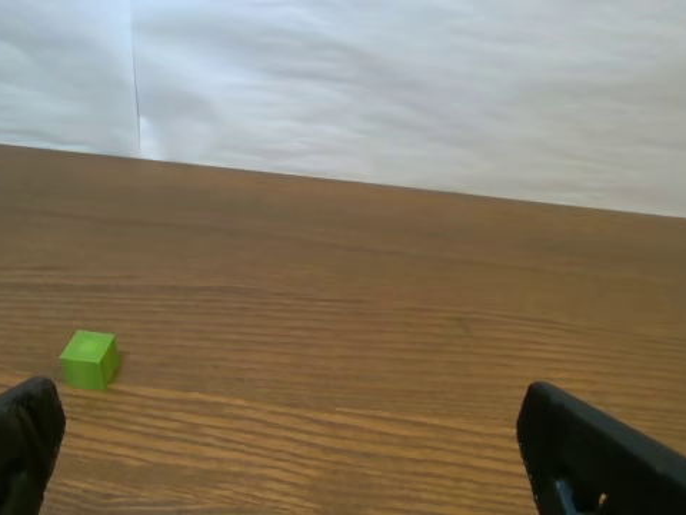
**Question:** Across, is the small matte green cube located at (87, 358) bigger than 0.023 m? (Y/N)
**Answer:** Y

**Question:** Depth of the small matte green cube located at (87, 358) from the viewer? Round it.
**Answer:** 0.29 m

